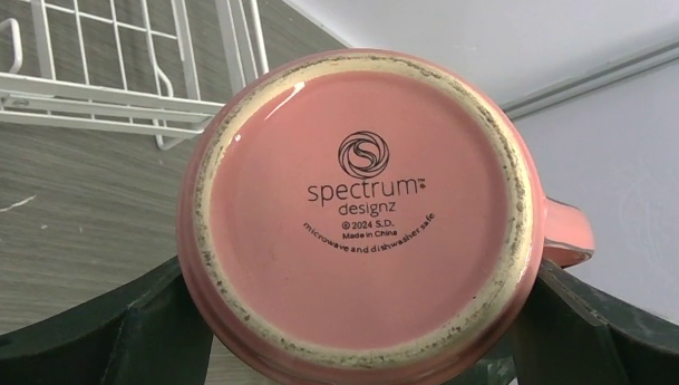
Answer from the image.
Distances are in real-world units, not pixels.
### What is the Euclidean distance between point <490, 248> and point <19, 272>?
About 32.3 centimeters apart.

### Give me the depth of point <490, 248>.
I'd say 10.2 centimeters.

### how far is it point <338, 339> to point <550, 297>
Roughly 4.7 centimeters in a straight line.

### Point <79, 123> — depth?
Maybe 32.1 centimeters.

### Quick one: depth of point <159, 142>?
Around 41.6 centimeters.

